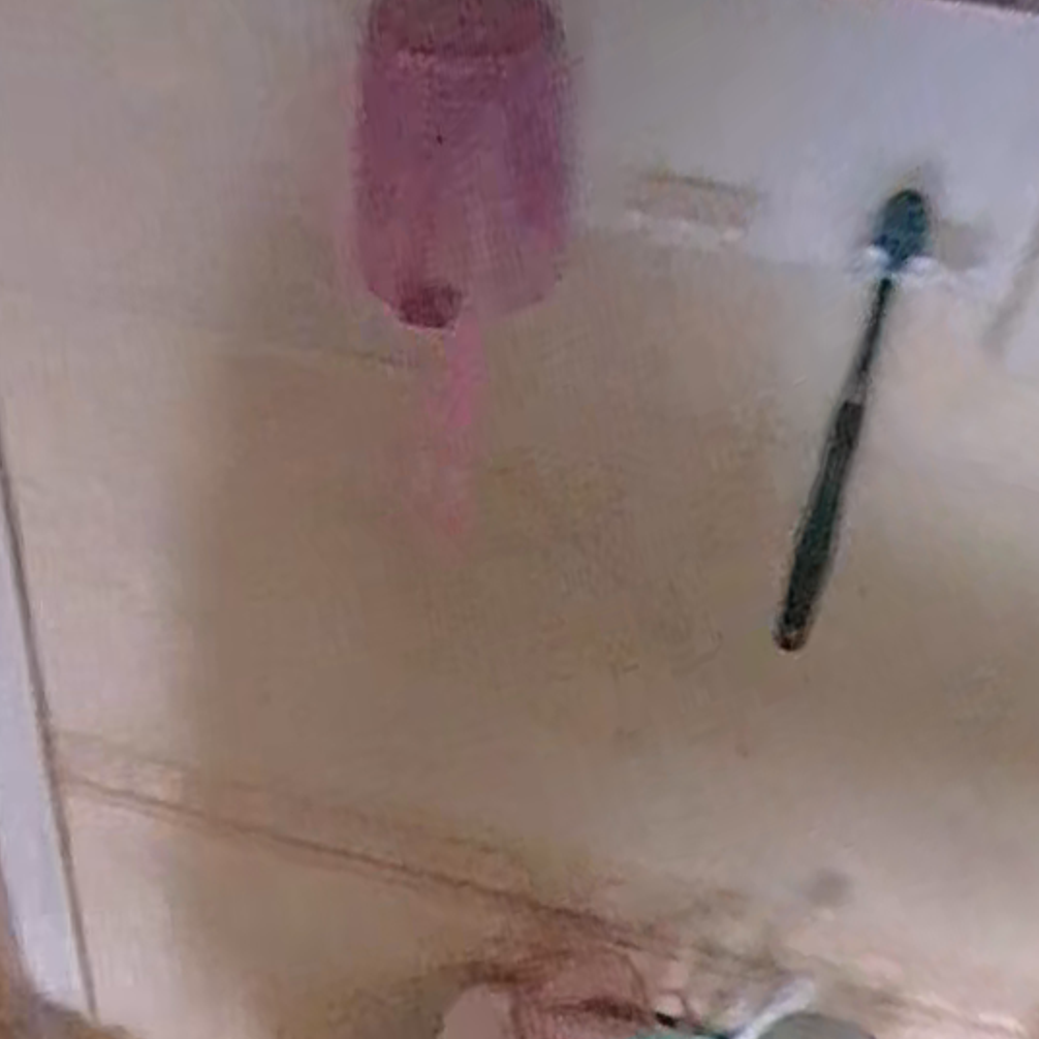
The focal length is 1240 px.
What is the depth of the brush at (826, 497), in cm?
43.4
